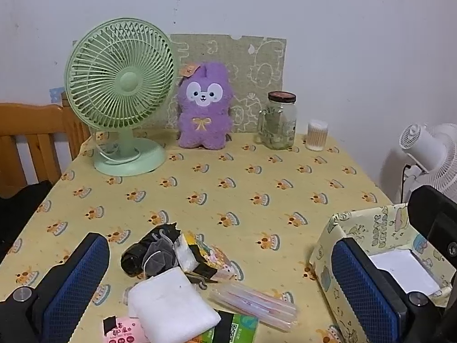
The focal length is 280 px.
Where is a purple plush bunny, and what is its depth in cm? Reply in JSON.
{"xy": [205, 96], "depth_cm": 67.6}
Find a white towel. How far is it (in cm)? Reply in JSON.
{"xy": [172, 312], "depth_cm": 25.0}
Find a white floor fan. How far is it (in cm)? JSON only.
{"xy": [442, 152], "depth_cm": 67.3}
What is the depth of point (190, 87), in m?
0.69
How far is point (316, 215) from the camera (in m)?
0.47
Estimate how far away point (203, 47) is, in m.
0.70
